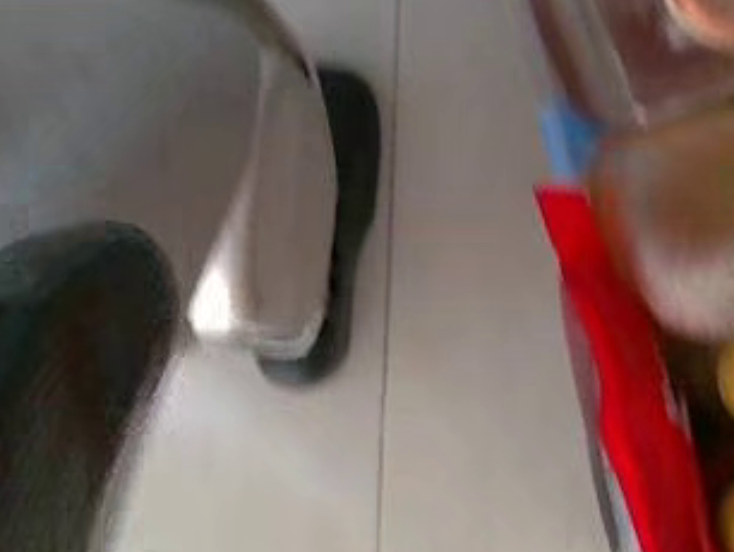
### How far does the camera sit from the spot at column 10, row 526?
7.1 cm

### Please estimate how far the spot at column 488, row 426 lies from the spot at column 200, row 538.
20.5 cm

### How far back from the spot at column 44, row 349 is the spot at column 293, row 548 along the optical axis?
57.9 cm

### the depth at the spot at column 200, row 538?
66.1 cm

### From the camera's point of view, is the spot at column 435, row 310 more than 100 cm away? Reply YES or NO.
NO

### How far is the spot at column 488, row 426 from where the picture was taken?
62.8 cm

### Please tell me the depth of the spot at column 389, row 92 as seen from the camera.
59.9 cm

